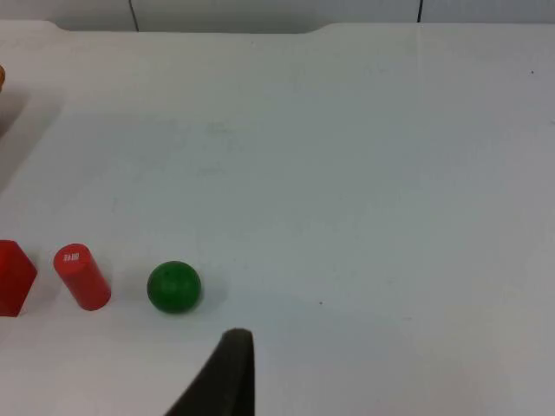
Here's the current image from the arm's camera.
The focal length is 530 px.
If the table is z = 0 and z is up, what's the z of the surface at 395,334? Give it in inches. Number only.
0.0
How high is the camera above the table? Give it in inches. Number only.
15.1
